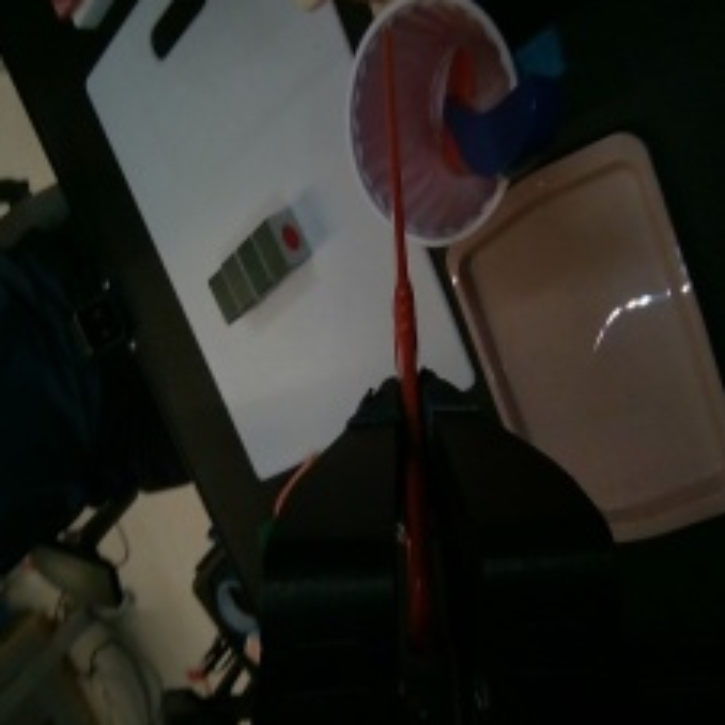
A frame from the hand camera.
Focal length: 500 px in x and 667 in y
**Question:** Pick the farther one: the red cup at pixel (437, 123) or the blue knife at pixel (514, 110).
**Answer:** The red cup is the more distant one.

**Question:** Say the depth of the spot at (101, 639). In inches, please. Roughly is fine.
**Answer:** The spot at (101, 639) sits about 90 inches away.

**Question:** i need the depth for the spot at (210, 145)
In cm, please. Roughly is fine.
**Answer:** Roughly 47 centimetres.

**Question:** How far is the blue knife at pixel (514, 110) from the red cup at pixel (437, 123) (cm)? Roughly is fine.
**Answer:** 12 centimetres

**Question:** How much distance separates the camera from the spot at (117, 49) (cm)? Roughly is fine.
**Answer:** About 49 centimetres.

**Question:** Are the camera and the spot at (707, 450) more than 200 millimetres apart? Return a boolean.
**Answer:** true

